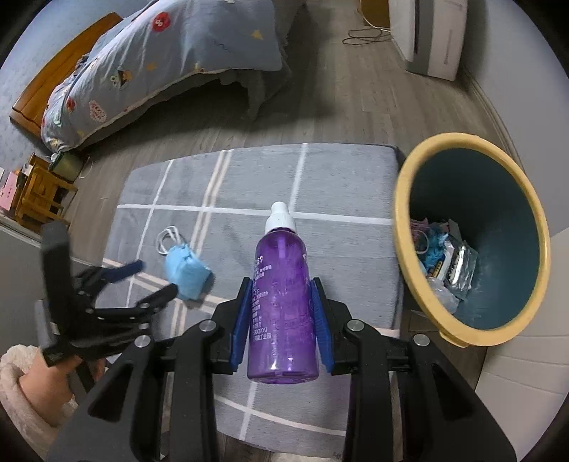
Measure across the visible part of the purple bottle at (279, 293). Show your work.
Actual span: about 2.8 cm
Edge pixels: (252, 293), (310, 293)
Span in the image = 310 - 252 = 58 px
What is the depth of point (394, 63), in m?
0.62
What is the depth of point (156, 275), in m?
0.29
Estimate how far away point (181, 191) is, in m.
0.33
